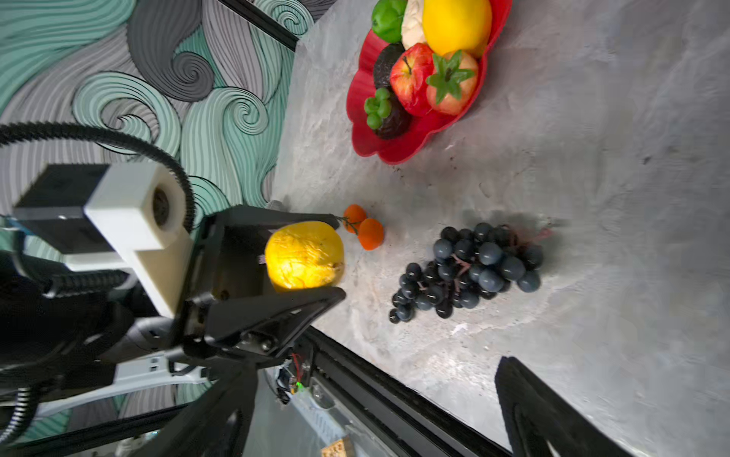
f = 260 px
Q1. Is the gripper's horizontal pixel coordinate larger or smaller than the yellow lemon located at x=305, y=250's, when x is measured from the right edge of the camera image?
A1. smaller

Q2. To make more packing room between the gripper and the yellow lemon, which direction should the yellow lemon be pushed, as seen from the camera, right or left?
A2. left

